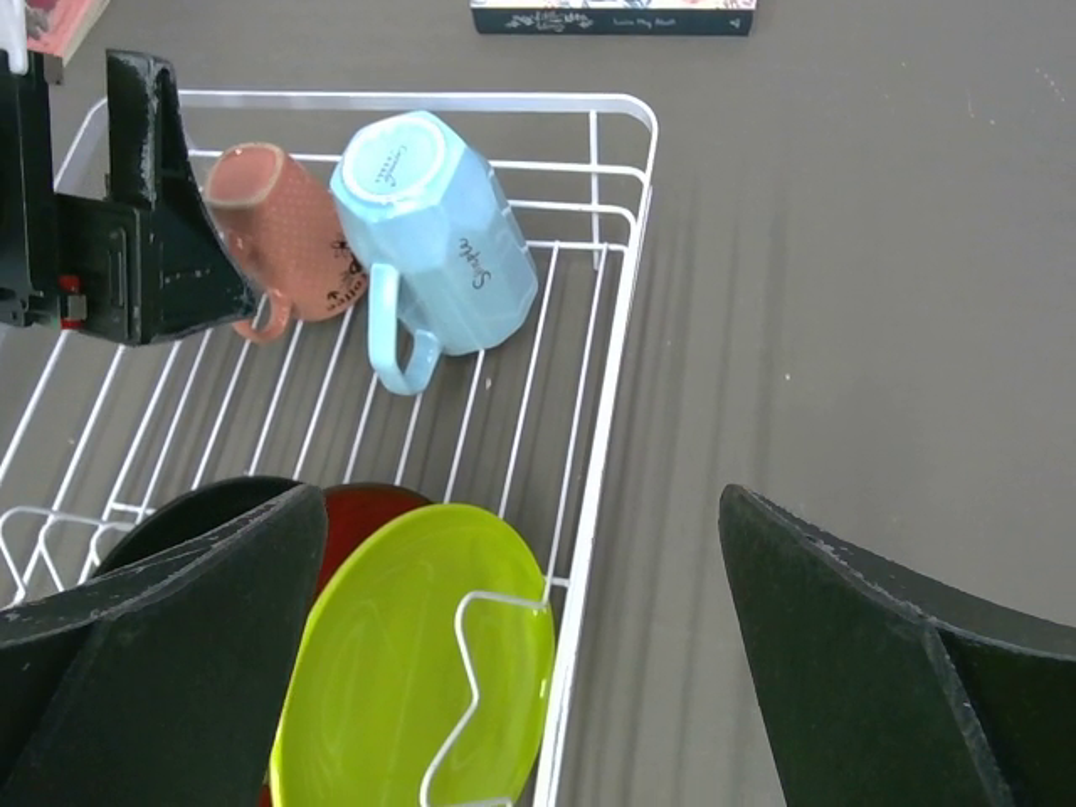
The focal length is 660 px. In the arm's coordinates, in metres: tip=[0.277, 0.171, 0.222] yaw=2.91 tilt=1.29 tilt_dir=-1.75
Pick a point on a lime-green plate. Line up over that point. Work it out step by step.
Lime-green plate: at (379, 693)
Going straight down, the gripper lands at: (596, 607)
Offset right in the image ≈ -0.069 m
Offset up in the image ≈ -0.041 m
Image right, in the arm's axes = (cos(yaw), sin(yaw)) = (cos(2.91), sin(2.91)) = (-0.973, 0.230)
Image up, in the arm's axes = (-sin(yaw), cos(yaw)) = (-0.230, -0.973)
Move = offset right × image right + offset up × image up = -0.069 × (-0.973, 0.230) + (-0.041) × (-0.230, -0.973) = (0.077, 0.024) m
New position = tip + move = (0.277, 0.171) + (0.077, 0.024) = (0.354, 0.195) m
Length of the move = √(0.077² + 0.024²) = 0.081 m
Already lined up (within 0.02 m)? 0.081 ≥ 0.02, so no
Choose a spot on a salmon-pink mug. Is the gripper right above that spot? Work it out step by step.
Salmon-pink mug: at (274, 214)
Going straight down, the gripper lands at: (596, 607)
Offset right in the image ≈ -0.147 m
Offset up in the image ≈ 0.180 m
Image right, in the arm's axes = (cos(yaw), sin(yaw)) = (cos(2.91), sin(2.91)) = (-0.973, 0.230)
Image up, in the arm's axes = (-sin(yaw), cos(yaw)) = (-0.230, -0.973)
Move = offset right × image right + offset up × image up = -0.147 × (-0.973, 0.230) + 0.180 × (-0.230, -0.973) = (0.102, -0.209) m
New position = tip + move = (0.277, 0.171) + (0.102, -0.209) = (0.379, -0.038) m
Length of the move = √(0.102² + (-0.209)²) = 0.233 m
Lined up (within 0.02 m)? 0.233 ≥ 0.02, so no
